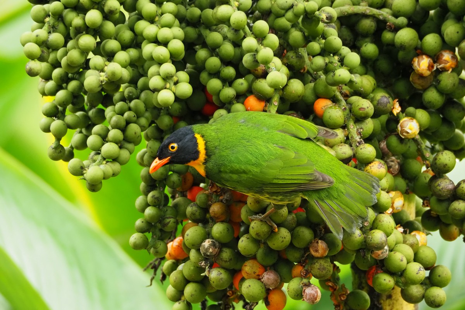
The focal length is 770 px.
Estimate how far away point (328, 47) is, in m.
0.503
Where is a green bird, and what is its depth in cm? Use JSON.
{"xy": [274, 163], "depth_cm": 54.7}
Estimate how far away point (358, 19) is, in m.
0.534
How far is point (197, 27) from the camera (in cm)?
52.0
